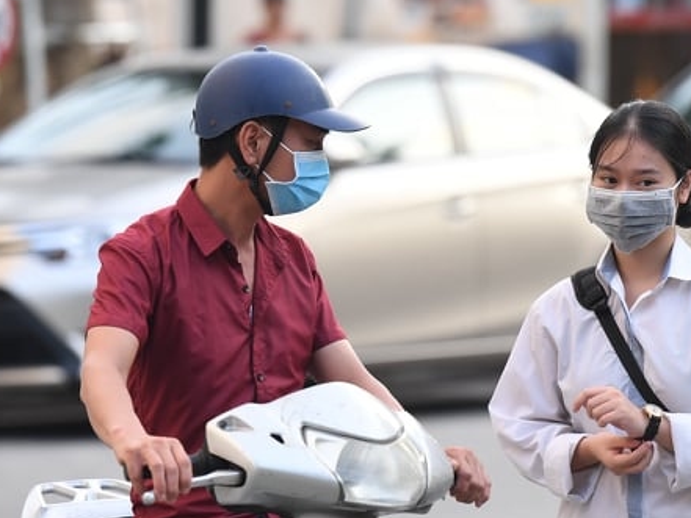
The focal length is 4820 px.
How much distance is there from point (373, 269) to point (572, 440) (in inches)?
529

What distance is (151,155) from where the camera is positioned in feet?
71.1

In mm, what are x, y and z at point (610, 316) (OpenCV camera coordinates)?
(445, 97, 8087)

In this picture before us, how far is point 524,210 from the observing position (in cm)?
2258

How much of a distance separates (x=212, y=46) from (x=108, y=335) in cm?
2544

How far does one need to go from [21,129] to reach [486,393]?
9.17 ft

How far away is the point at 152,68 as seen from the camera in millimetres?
23414

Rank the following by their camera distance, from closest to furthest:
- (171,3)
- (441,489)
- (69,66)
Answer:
(441,489) → (69,66) → (171,3)

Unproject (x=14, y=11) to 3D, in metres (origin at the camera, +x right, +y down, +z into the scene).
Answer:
(-1.96, -1.47, 28.62)

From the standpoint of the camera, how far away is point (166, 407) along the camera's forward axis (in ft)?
26.6

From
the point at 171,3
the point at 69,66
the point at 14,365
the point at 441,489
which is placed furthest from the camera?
the point at 171,3

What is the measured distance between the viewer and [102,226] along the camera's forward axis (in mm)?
20146

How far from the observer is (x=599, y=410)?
25.1 ft

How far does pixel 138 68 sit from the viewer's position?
23650 mm

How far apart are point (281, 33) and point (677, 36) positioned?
17162 mm

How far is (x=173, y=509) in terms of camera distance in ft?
25.9

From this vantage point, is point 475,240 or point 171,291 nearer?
point 171,291

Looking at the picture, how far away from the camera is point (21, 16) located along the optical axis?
107ft

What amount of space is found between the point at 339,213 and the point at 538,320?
12932 millimetres

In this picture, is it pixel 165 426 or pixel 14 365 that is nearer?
pixel 165 426

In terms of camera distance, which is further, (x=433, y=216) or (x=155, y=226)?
(x=433, y=216)

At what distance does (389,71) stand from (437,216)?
0.81 meters

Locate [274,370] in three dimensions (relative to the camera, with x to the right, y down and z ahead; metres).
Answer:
(-0.12, 0.19, 8.17)
